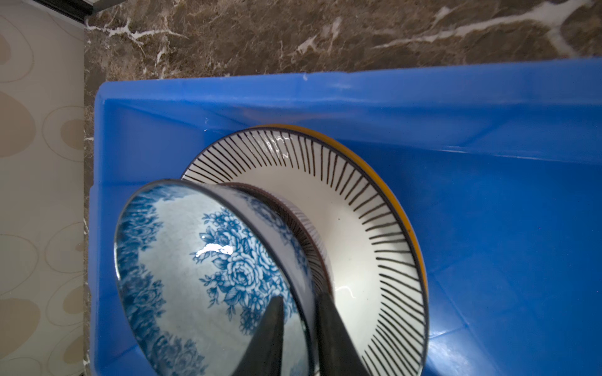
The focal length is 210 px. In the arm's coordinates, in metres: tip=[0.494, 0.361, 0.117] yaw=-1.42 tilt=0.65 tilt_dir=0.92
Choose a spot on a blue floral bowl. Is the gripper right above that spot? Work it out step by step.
Blue floral bowl: pixel (201, 266)
Going straight down, the gripper lands at: (340, 259)
Offset right in the picture ≈ -0.071 m
Offset up in the picture ≈ 0.003 m
Picture right, in the arm's axes = (cos(yaw), sin(yaw)) = (cos(-1.42), sin(-1.42)) = (0.150, -0.989)
Picture up, in the arm's axes = (-sin(yaw), cos(yaw)) = (0.989, 0.150)
Move = offset right × picture right + offset up × picture up = -0.071 × (0.150, -0.989) + 0.003 × (0.989, 0.150) = (-0.008, 0.071) m
Goal = tip + move = (0.494, 0.361) + (-0.008, 0.071) = (0.486, 0.432) m
Length of the move = √((-0.008)² + 0.071²) = 0.071 m
Lined up (within 0.02 m)? 0.071 ≥ 0.02, so no
